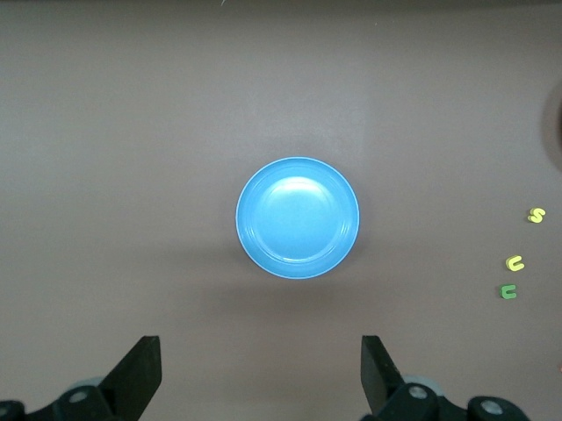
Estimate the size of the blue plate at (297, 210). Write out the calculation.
Actual size ≈ 19.8 cm
Edges: (236, 217), (358, 217)
Apparent size = 358 - 236 = 122 px
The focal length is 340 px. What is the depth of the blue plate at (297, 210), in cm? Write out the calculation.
Depth = focal length * actual size / apparent size = 340 * 19.8 / 122 = 55.2 cm
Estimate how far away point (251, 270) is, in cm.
57.9
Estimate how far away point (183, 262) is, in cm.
57.8
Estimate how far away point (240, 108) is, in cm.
55.2
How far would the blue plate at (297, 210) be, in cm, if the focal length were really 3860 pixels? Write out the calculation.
Depth = focal length * actual size / apparent size = 3860 * 19.8 / 122 = 626.5 cm
